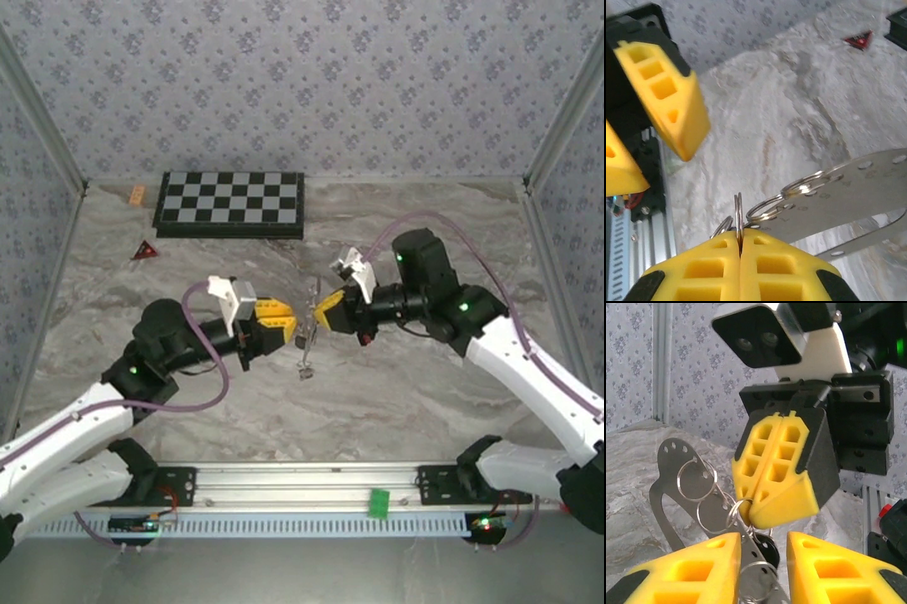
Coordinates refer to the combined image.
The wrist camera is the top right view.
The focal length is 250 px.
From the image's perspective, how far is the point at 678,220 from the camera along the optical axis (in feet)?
1.364

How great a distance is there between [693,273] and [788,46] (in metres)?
0.625

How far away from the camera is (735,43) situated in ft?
2.272

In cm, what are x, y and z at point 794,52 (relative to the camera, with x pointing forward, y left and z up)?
(59.4, -9.0, 23.5)

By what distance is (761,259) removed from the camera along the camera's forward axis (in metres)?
0.072

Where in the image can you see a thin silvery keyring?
[738,213]

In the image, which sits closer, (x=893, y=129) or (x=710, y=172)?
(x=893, y=129)

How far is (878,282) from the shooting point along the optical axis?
0.958 ft

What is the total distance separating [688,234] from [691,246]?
21 millimetres

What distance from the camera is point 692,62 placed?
684 millimetres

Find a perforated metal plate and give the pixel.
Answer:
(887, 182)

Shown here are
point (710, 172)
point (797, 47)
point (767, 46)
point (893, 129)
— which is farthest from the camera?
point (767, 46)

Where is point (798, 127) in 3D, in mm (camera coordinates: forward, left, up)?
(459, -76, 43)

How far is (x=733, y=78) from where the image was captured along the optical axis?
23.89 inches

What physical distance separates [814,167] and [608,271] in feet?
1.275

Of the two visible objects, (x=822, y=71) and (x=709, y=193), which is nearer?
(x=709, y=193)

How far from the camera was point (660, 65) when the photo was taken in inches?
4.41

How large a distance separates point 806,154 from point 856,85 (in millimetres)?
177

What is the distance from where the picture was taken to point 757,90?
0.552 metres
